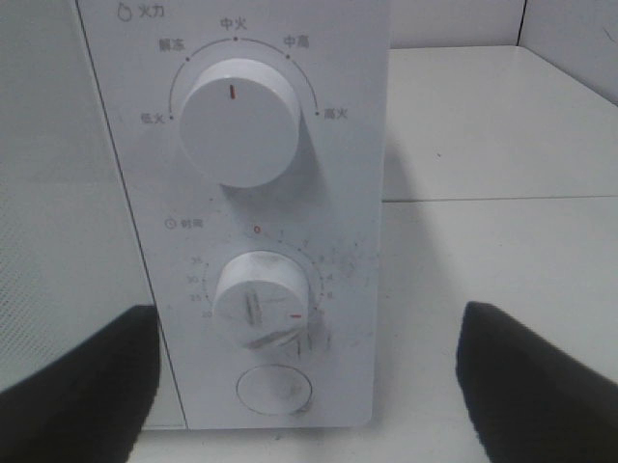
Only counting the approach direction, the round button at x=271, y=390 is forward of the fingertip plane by 8.2 centimetres.
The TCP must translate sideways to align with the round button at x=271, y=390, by 1.6 centimetres left.
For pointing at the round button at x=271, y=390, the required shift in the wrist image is down.
